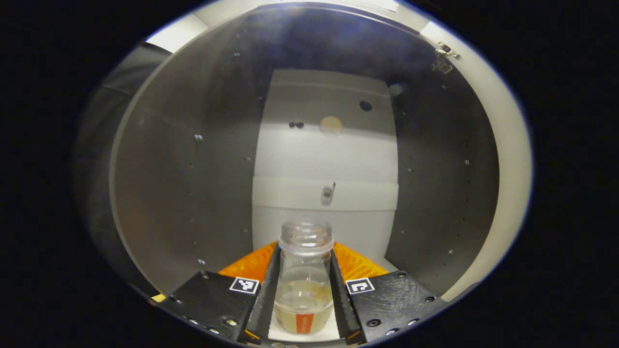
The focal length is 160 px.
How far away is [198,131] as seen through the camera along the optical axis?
138 millimetres

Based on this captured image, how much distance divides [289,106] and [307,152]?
0.141 m

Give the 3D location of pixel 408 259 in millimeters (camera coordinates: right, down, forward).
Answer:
(207, 195, 223)

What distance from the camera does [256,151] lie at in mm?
327

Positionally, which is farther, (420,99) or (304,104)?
(304,104)

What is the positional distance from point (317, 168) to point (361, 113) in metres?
0.206

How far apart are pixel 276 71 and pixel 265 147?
0.275 metres

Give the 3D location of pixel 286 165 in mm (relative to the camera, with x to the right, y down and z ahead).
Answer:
(-47, -27, 331)

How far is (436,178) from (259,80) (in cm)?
42.0

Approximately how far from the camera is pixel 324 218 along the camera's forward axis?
12.84 inches

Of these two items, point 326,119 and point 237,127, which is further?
point 326,119

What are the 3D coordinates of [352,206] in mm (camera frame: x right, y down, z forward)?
(100, 76, 331)

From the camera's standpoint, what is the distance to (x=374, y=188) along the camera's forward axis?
0.336 meters

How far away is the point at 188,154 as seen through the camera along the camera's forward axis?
0.128 m

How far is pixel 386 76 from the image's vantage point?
0.326m

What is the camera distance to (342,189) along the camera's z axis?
0.333 metres

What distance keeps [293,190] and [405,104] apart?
36.3cm

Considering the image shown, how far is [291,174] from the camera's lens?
330mm

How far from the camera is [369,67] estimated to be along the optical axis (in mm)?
305

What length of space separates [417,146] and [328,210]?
0.252 meters
